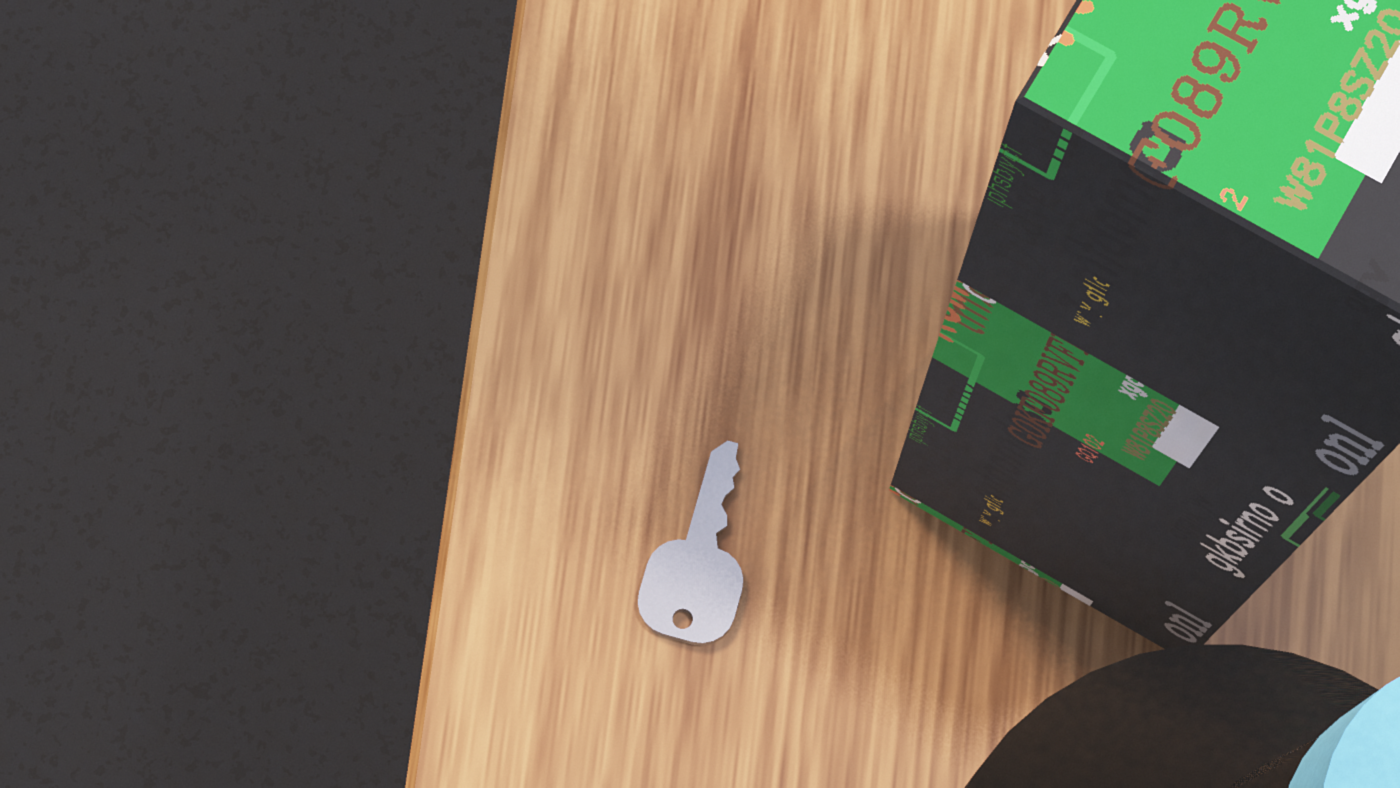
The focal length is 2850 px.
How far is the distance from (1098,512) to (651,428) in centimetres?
10.4

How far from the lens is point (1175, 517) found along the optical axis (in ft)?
1.557

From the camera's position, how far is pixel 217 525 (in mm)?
1208

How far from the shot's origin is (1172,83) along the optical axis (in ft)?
1.185

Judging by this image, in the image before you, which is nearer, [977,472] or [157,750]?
[977,472]

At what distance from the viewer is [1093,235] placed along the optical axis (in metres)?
0.386

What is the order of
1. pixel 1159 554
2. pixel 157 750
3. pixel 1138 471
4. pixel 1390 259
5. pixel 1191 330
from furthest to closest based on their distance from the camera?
pixel 157 750 > pixel 1159 554 > pixel 1138 471 > pixel 1191 330 > pixel 1390 259

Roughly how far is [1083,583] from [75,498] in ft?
2.462

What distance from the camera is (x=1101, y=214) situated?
37.8cm

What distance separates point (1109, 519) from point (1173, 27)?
14.9 cm

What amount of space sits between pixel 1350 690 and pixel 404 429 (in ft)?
2.942

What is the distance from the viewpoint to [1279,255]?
359 millimetres

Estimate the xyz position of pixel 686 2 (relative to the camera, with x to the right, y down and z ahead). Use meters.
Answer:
(-0.003, -0.081, 0.586)

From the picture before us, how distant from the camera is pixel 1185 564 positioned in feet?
1.623

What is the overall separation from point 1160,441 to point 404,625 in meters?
0.783

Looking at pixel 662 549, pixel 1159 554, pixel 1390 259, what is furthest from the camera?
pixel 662 549

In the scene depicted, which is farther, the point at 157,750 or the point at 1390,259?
the point at 157,750

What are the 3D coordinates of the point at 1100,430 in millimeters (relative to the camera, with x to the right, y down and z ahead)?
(64, 6, 456)

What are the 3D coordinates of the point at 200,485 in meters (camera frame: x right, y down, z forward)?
(-0.213, 0.039, 1.213)

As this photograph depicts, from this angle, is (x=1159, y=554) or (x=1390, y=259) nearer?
(x=1390, y=259)

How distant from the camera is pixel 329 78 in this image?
1.265 m

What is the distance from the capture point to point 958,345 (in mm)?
458

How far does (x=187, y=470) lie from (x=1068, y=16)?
2.935 ft
